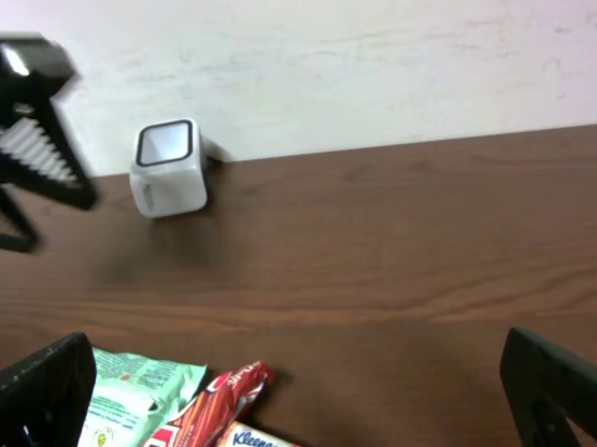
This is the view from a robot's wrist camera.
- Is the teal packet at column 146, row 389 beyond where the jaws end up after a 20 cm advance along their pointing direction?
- No
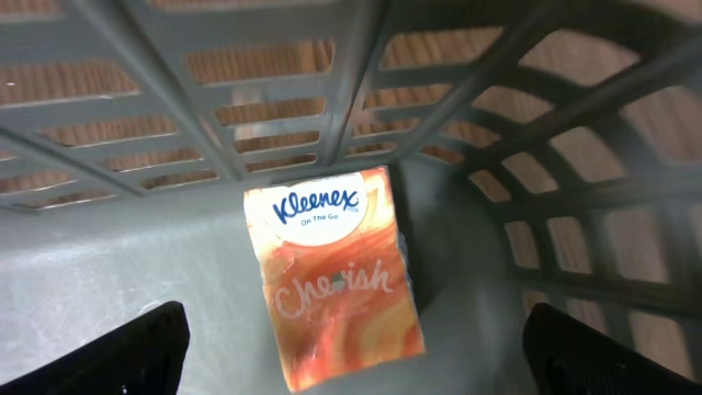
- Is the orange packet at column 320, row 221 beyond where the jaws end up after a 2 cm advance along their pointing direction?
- Yes
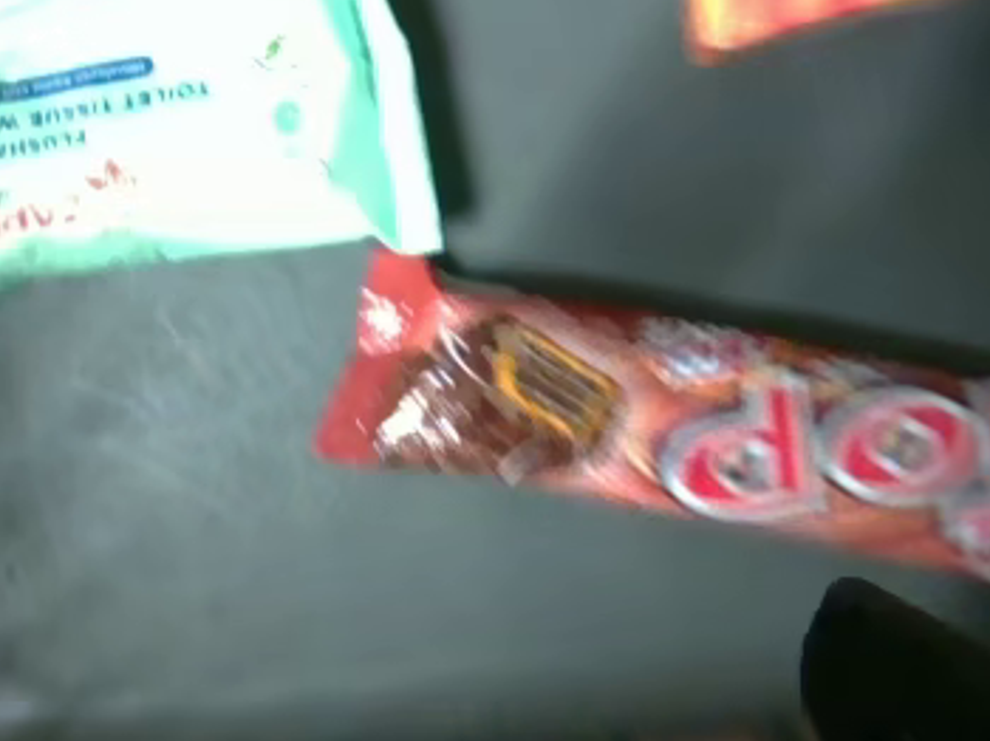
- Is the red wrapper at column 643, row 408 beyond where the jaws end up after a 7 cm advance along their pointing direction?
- Yes
